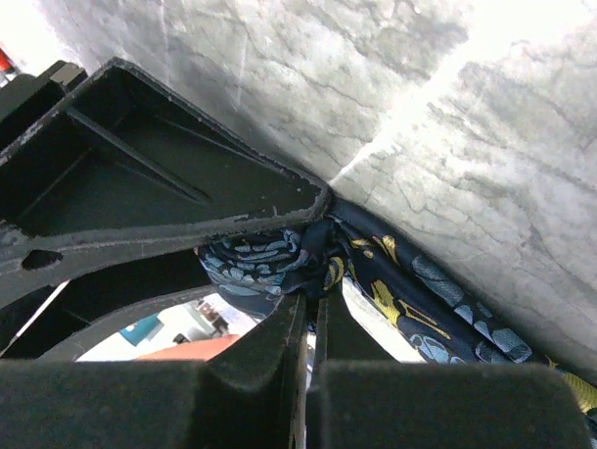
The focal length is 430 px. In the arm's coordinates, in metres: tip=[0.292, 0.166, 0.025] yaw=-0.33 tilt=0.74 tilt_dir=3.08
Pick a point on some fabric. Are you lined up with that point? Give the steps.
Fabric: pixel (263, 265)
Going straight down, the gripper lands at: (354, 249)
Gap right in the picture ≈ -0.012 m
Gap up in the picture ≈ 0.018 m, after correcting for the viewing angle (in raw pixels, the point is below the landing spot)
Picture right, in the arm's axes = (cos(yaw), sin(yaw)) = (cos(-0.33), sin(-0.33)) = (0.946, -0.324)
Picture up, in the arm's axes = (-sin(yaw), cos(yaw)) = (0.324, 0.946)
Move = gap right × picture right + gap up × picture up = -0.012 × (0.946, -0.324) + 0.018 × (0.324, 0.946) = (-0.006, 0.021) m
New position = tip + move = (0.292, 0.166) + (-0.006, 0.021) = (0.286, 0.187) m
Distance to move = √((-0.006)² + 0.021²) = 0.022 m
Lined up (within 0.02 m)? 0.022 ≥ 0.02, so no
